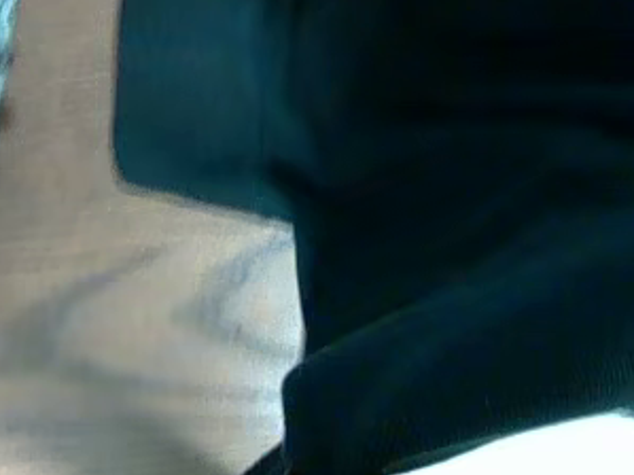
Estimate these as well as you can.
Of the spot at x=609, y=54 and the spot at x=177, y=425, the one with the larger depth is the spot at x=177, y=425.
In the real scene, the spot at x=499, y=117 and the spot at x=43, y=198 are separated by 0.20m, point to point.
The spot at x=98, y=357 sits 0.33m from the camera.
